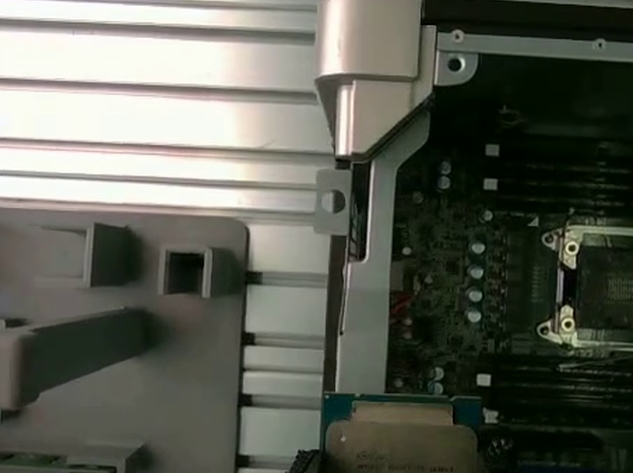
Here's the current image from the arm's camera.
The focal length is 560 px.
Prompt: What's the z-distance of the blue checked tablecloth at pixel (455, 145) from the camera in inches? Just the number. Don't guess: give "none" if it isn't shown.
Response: none

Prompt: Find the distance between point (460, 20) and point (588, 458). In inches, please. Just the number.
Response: 10.7

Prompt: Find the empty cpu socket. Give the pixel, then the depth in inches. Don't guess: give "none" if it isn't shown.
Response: (616, 288), 12.6 inches

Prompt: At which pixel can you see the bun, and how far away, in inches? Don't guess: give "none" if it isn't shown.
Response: none

